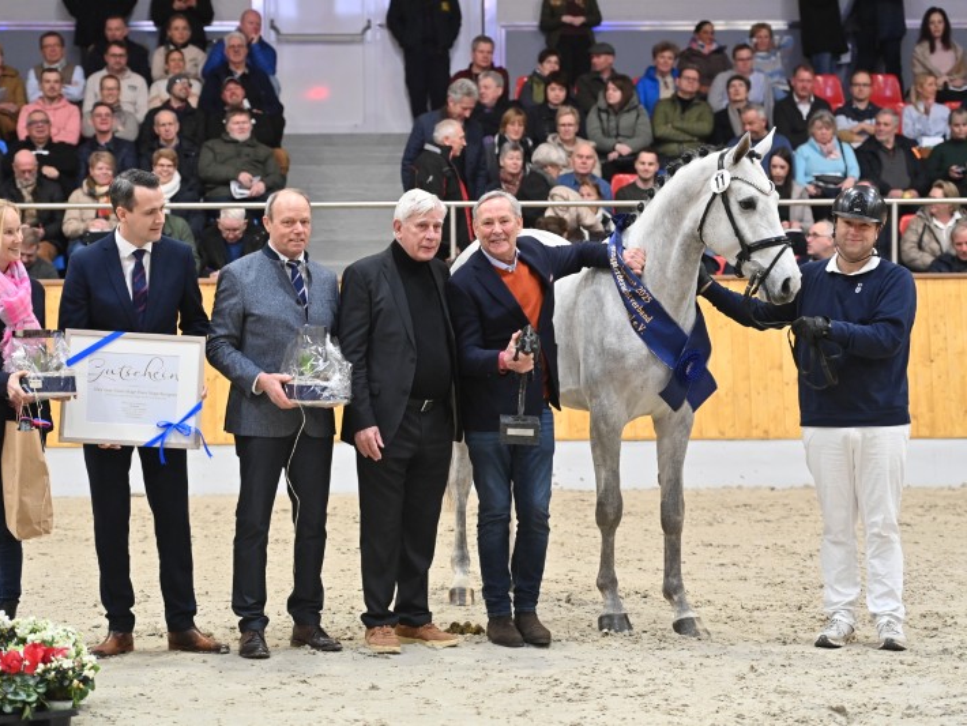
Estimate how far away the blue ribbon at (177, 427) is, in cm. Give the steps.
Edges: (142, 446), (203, 435)
Real span ≈ 23.7 cm
Span in the image = sqrt((203 - 142)^2 + (446 - 435)^2) = 62 px
Focal length ≈ 2870 px
Distance from the camera = focal length * real span / span in the image = 2870 * 23.7 / 62 = 1097.1 cm
